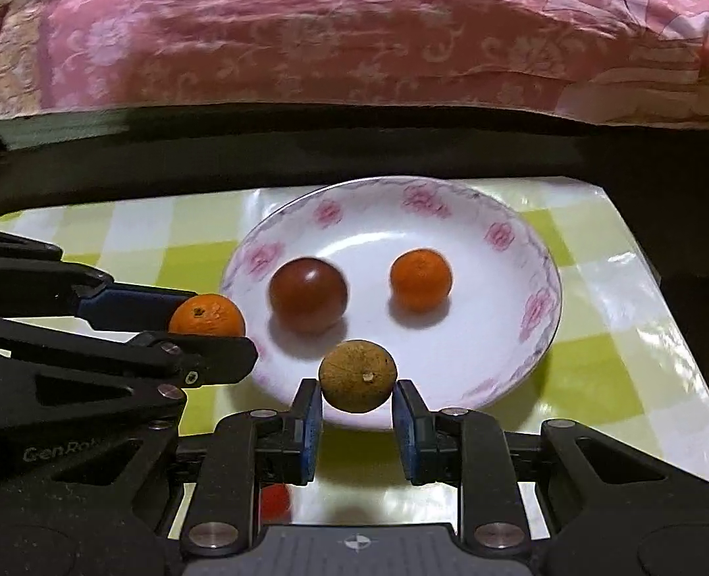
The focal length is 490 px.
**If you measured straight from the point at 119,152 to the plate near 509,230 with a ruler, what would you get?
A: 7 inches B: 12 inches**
B: 12 inches

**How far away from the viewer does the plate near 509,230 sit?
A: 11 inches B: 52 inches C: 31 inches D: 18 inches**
A: 11 inches

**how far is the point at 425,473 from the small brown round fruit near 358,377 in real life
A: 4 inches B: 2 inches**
B: 2 inches

